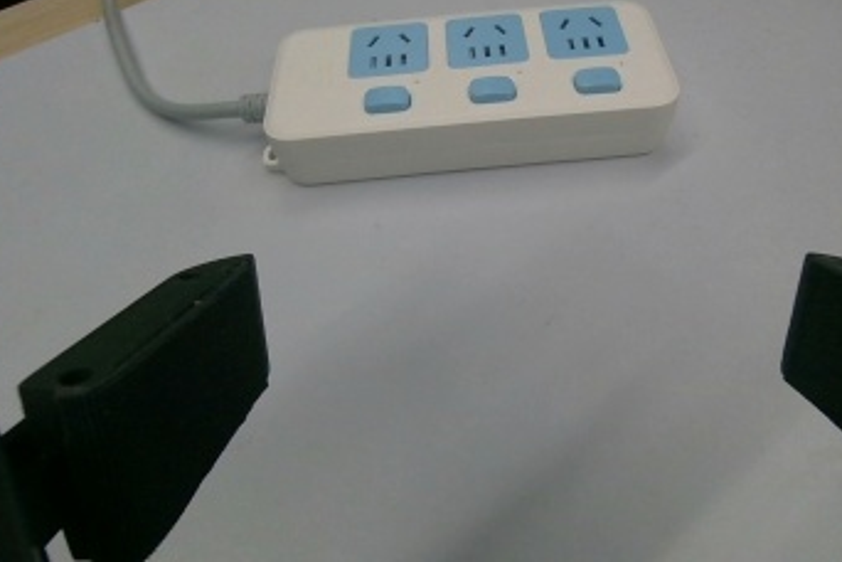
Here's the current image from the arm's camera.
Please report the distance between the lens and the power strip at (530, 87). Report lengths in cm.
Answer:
21.5 centimeters
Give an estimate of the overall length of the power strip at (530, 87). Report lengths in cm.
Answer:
16.7 centimeters
